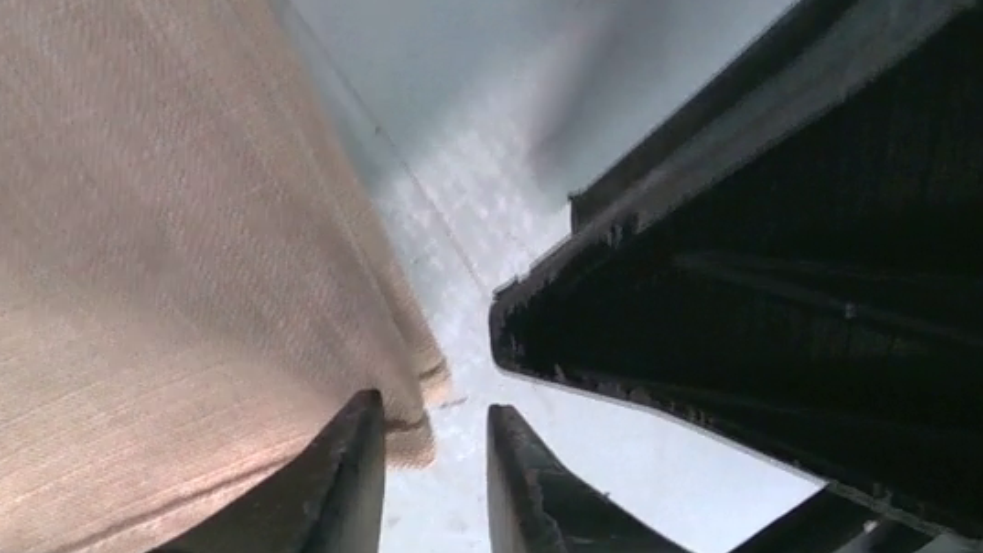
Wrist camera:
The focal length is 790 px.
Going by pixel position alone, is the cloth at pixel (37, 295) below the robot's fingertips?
No
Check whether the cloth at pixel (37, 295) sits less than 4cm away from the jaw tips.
No
